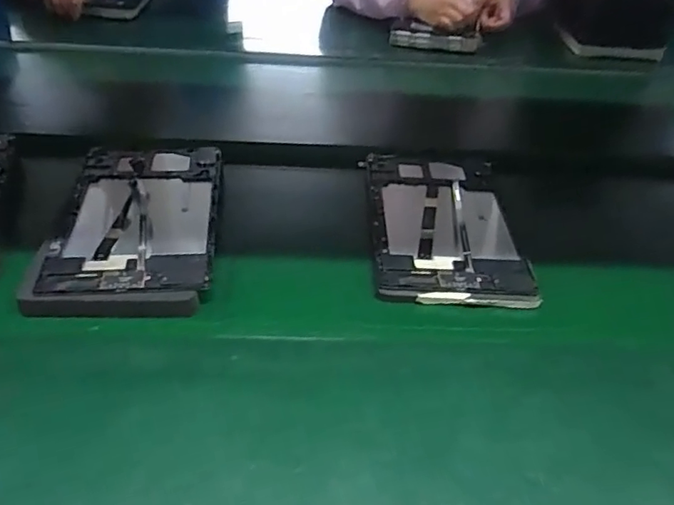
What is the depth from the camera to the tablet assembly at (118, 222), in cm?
56.2
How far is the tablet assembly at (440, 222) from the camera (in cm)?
60.0
